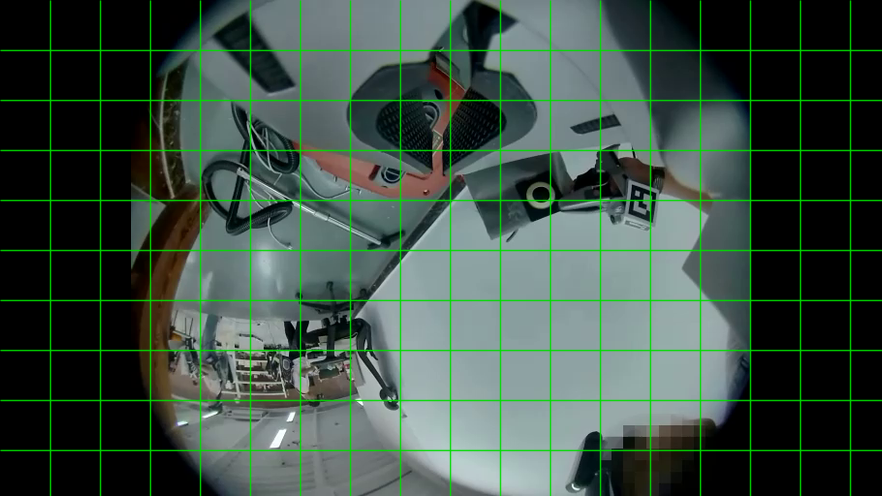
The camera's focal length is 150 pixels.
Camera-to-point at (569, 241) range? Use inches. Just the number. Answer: 15.4
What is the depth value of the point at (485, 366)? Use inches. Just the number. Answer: 20.8
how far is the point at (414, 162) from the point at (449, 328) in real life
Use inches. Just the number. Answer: 30.0
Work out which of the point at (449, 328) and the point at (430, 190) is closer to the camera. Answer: point at (430, 190)
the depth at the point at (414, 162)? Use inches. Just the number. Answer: 3.4
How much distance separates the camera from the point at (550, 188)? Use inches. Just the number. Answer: 9.2
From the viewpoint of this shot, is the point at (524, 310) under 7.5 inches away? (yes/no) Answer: no
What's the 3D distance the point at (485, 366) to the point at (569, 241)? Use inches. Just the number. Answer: 23.7
